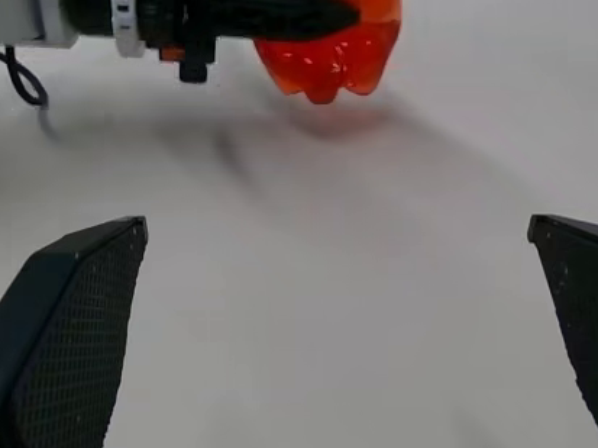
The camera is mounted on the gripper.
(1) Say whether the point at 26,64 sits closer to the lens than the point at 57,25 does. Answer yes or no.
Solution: no
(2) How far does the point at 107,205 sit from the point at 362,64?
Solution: 157 millimeters
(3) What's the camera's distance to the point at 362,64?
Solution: 315 millimeters
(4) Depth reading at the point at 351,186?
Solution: 309 millimeters
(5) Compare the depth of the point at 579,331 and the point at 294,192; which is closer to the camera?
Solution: the point at 579,331
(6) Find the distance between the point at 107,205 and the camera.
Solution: 292 millimeters
